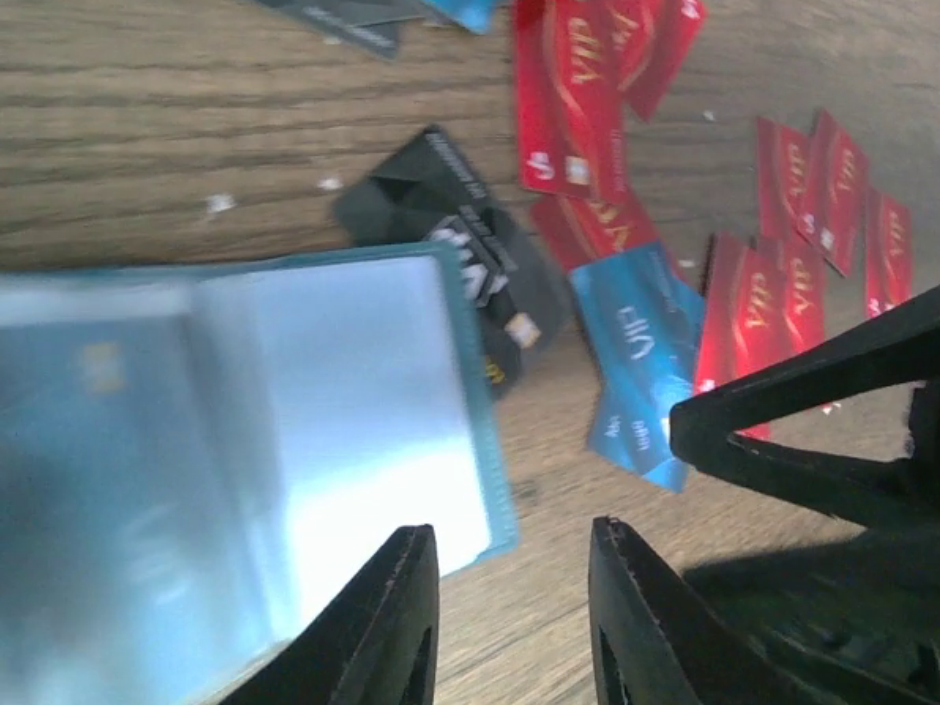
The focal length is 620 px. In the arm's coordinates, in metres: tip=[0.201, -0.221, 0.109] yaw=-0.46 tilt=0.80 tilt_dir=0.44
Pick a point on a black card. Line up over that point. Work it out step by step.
Black card: pixel (426, 194)
Going straight down, the gripper lands at: (340, 508)
Offset right in the image ~ 0.029 m
Offset up in the image ~ 0.100 m
Image right, in the arm's axes = (cos(yaw), sin(yaw)) = (cos(-0.46), sin(-0.46)) = (0.896, -0.444)
Image up, in the arm's axes = (-sin(yaw), cos(yaw)) = (0.444, 0.896)
Move = offset right * image right + offset up * image up = 0.029 * (0.896, -0.444) + 0.100 * (0.444, 0.896) = (0.070, 0.077) m
Target = tip + move = (0.201, -0.221) + (0.070, 0.077) = (0.271, -0.144) m
Distance to move = sqrt(0.070**2 + 0.077**2) = 0.104 m
Lined up already (within 0.02 m)? 0.104 >= 0.02, so no
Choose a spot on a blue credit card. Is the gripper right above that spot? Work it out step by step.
Blue credit card: pixel (642, 317)
Going straight down, the gripper lands at: (340, 508)
Offset right in the image ~ 0.125 m
Offset up in the image ~ 0.067 m
Image right, in the arm's axes = (cos(yaw), sin(yaw)) = (cos(-0.46), sin(-0.46)) = (0.896, -0.444)
Image up, in the arm's axes = (-sin(yaw), cos(yaw)) = (0.444, 0.896)
Move = offset right * image right + offset up * image up = 0.125 * (0.896, -0.444) + 0.067 * (0.444, 0.896) = (0.142, 0.005) m
Target = tip + move = (0.201, -0.221) + (0.142, 0.005) = (0.343, -0.216) m
Distance to move = sqrt(0.142**2 + 0.005**2) = 0.142 m
Lined up (within 0.02 m)? 0.142 >= 0.02, so no
